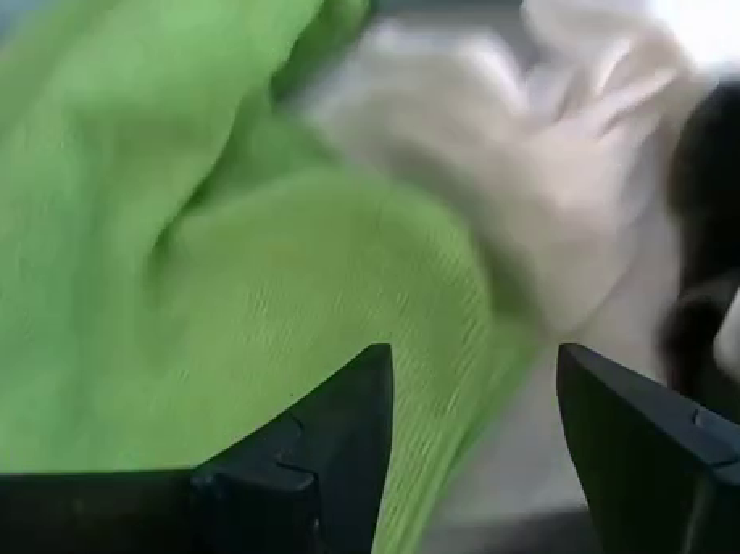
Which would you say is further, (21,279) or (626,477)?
(21,279)

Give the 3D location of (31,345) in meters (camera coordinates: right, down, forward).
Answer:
(-0.097, 0.020, 0.162)

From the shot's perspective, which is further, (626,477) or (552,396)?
(552,396)

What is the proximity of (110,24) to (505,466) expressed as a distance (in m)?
0.177

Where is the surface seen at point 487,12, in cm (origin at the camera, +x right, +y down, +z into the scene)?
(4.7, -10.6, 20.3)

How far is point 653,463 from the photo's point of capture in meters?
0.065

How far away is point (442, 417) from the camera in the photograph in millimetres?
144

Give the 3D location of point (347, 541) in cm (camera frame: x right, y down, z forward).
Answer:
(-0.3, 3.6, 7.1)

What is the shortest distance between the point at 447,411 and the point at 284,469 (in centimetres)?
9.2

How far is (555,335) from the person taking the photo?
0.518 feet

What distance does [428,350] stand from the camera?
5.77 inches

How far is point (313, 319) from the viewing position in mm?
158

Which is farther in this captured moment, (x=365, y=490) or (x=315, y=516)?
(x=365, y=490)

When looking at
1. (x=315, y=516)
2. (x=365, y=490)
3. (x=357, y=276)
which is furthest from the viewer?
(x=357, y=276)

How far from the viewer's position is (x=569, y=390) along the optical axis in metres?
0.094

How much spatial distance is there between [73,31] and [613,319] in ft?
0.616

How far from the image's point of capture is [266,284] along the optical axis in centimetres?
16.2

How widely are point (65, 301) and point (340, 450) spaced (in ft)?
0.427

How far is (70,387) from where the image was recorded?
6.45 inches

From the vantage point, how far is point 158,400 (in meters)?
0.166

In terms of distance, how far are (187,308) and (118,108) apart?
0.061 m

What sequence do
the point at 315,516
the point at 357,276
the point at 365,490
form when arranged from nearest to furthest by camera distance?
the point at 315,516, the point at 365,490, the point at 357,276

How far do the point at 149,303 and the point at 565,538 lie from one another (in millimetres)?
147
